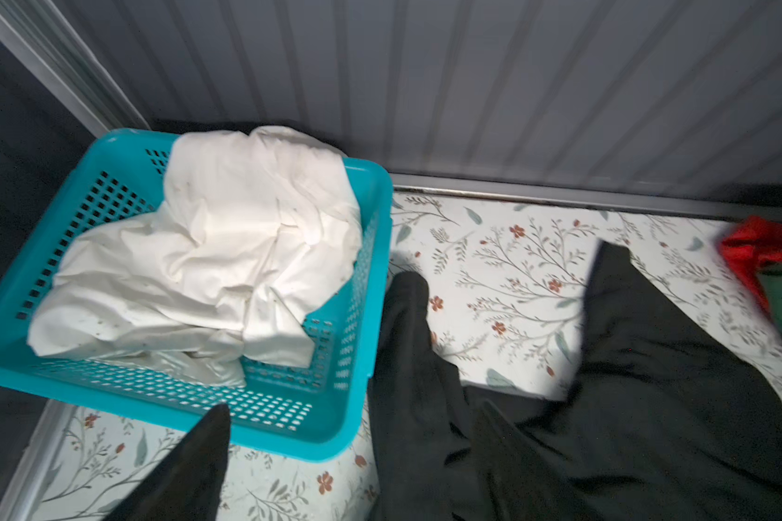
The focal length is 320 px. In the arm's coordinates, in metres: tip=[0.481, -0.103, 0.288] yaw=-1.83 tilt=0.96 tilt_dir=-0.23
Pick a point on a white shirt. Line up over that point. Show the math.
White shirt: at (216, 251)
Going straight down, the gripper lands at: (355, 421)
Gap right in the picture ≈ -0.177 m
Gap up in the picture ≈ 0.183 m
Picture right, in the arm's axes = (cos(yaw), sin(yaw)) = (cos(-1.83), sin(-1.83)) = (-0.256, -0.967)
Picture up, in the arm's axes = (-sin(yaw), cos(yaw)) = (0.967, -0.256)
Move = gap right × picture right + gap up × picture up = -0.177 × (-0.256, -0.967) + 0.183 × (0.967, -0.256) = (0.222, 0.124) m
Target = tip + move = (0.481, -0.103) + (0.222, 0.124) = (0.703, 0.021) m
Length of the move = √(0.222² + 0.124²) = 0.254 m
Already lined up (within 0.02 m)? 0.254 ≥ 0.02, so no
